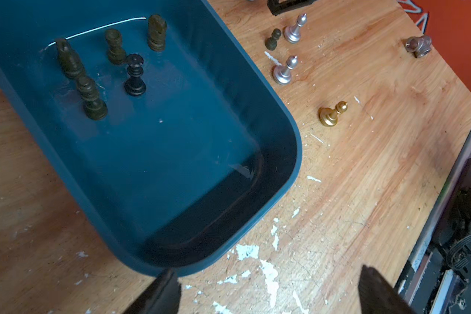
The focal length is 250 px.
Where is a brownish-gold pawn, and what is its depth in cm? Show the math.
Position in the image: (327, 114)
Opposite edges: (319, 119), (345, 110)
Apparent size = sqrt((345 - 319)^2 + (119 - 110)^2) = 28 px
Actual size ≈ 3.4 cm
Depth = focal length * actual size / apparent size = 250 * 3.4 / 28 = 30.4 cm
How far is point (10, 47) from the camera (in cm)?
19.8
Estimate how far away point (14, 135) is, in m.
0.196
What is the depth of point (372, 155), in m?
0.340
